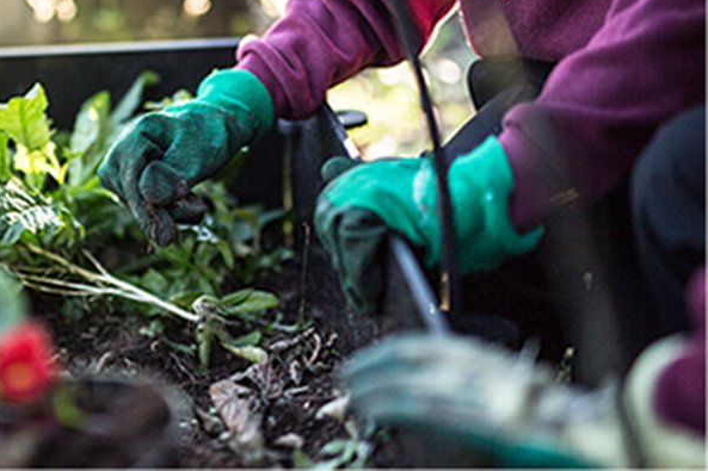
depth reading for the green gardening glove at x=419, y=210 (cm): 105.8
